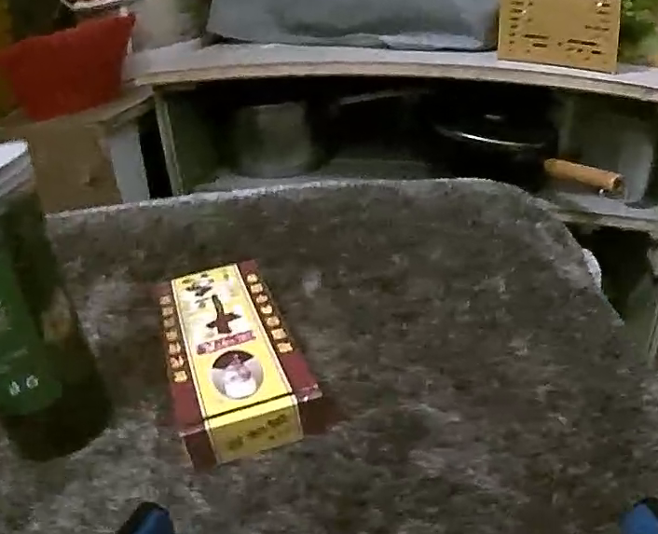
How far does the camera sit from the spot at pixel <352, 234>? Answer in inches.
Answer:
15 inches.
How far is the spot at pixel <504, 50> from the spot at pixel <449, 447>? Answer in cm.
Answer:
60 centimeters.
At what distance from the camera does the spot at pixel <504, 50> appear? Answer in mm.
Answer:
670 millimeters.
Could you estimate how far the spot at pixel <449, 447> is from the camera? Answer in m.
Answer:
0.21 meters.
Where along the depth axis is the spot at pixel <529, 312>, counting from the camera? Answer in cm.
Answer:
28 centimeters.
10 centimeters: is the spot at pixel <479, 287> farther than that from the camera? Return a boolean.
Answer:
True
